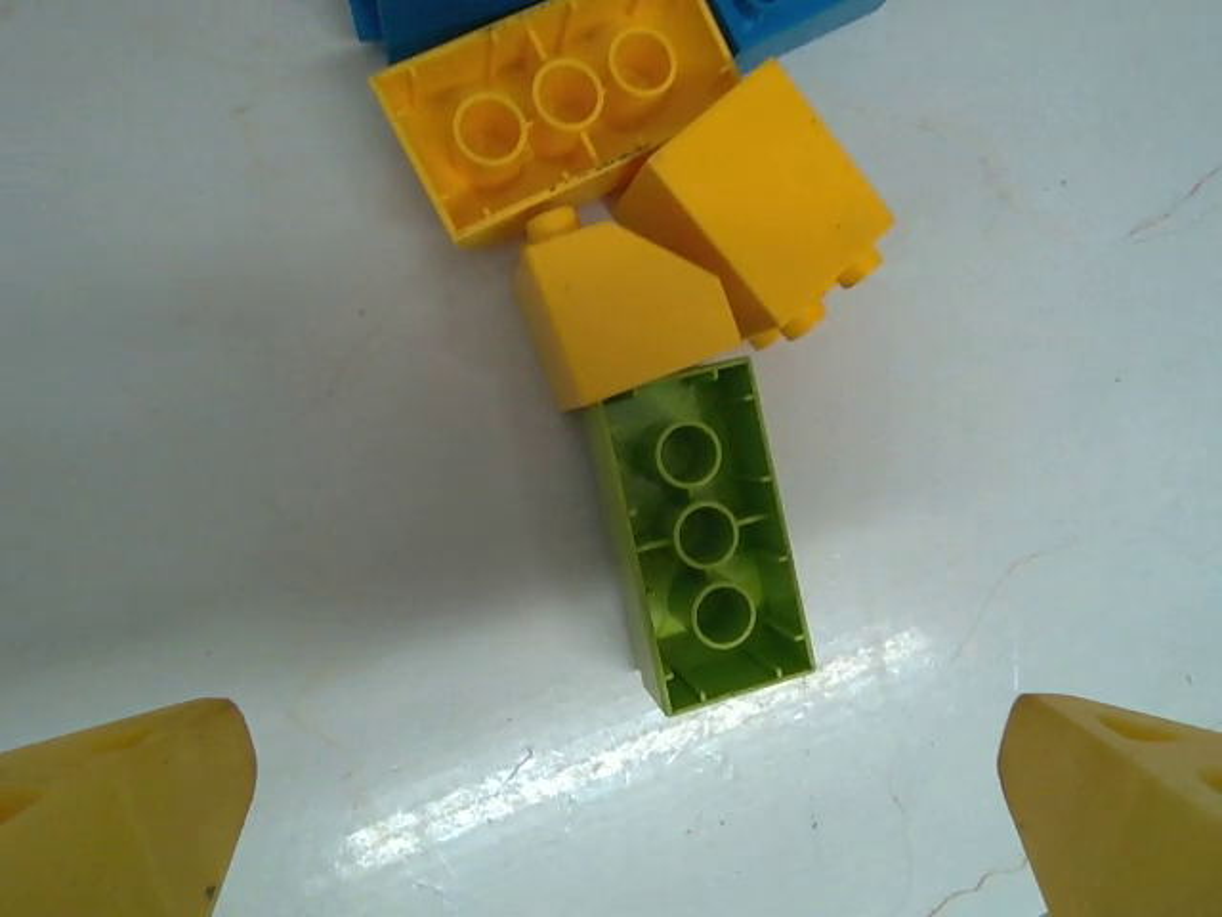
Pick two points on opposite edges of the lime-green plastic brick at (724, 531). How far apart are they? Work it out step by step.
Actual span ~ 3.2 cm
Endpoints: (620, 554), (783, 519)
Apparent span = sqrt((783 - 620)**2 + (554 - 519)**2) = 167 px
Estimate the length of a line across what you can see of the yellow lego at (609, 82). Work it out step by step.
Actual span ~ 6.3 cm
Endpoints: (415, 166), (721, 35)
Apparent span = sqrt((721 - 415)**2 + (166 - 35)**2) = 333 px
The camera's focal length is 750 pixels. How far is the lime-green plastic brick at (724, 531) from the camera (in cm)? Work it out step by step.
Distance from the camera = focal length * actual span / apparent span = 750 * 3.2 / 167 = 14.4 cm
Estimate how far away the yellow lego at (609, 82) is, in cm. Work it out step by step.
Distance from the camera = focal length * actual span / apparent span = 750 * 6.3 / 333 = 14.2 cm
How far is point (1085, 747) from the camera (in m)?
0.078
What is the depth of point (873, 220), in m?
0.139
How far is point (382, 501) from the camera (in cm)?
15.2
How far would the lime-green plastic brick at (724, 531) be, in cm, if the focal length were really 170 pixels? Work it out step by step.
Distance from the camera = focal length * actual span / apparent span = 170 * 3.2 / 167 = 3.3 cm
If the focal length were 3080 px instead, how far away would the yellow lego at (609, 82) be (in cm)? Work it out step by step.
Distance from the camera = focal length * actual span / apparent span = 3080 * 6.3 / 333 = 58.3 cm
